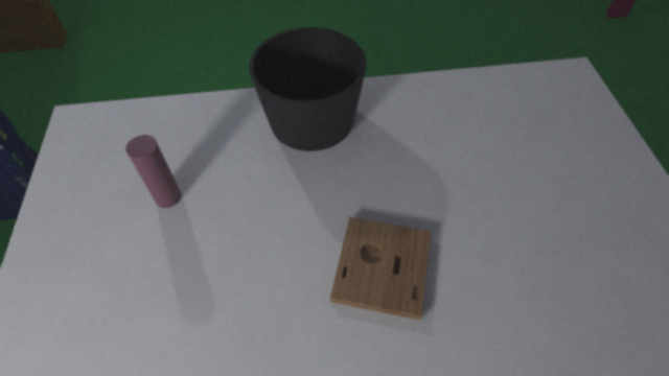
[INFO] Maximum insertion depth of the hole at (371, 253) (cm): 0.6 cm
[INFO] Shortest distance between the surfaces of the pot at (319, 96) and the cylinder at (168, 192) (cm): 11.7 cm
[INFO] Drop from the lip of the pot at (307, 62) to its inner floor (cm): 8.6 cm
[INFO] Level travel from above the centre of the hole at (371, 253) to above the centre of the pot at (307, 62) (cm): 20.5 cm
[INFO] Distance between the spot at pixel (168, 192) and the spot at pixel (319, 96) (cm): 22.9 cm
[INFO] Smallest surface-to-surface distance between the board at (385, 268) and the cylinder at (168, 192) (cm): 18.9 cm
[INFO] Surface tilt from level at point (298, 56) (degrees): 82 deg
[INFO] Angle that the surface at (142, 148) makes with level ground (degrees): 0 deg
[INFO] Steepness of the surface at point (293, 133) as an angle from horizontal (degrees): 81 deg
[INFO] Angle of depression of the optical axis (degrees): 54 deg
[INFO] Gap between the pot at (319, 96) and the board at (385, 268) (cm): 10.2 cm
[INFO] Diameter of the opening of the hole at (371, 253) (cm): 2.4 cm
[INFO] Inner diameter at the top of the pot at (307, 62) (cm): 12.1 cm
